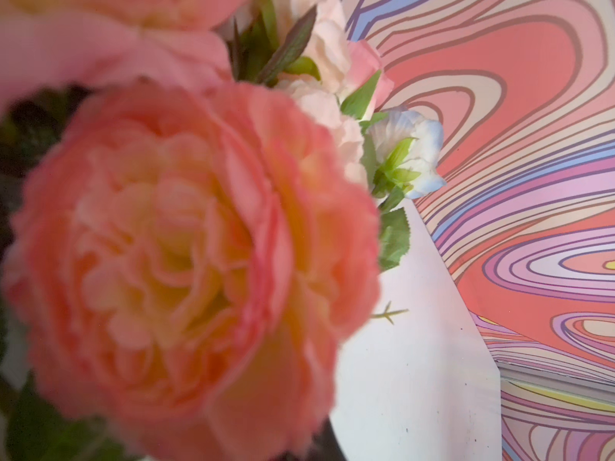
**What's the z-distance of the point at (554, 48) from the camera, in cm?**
22.0 cm

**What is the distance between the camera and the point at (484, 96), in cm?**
26.0 cm

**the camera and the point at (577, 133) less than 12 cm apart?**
no

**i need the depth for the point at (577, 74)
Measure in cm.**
22.8 cm

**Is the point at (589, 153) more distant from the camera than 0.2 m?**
yes

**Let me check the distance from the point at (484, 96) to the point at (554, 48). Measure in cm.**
5.2 cm

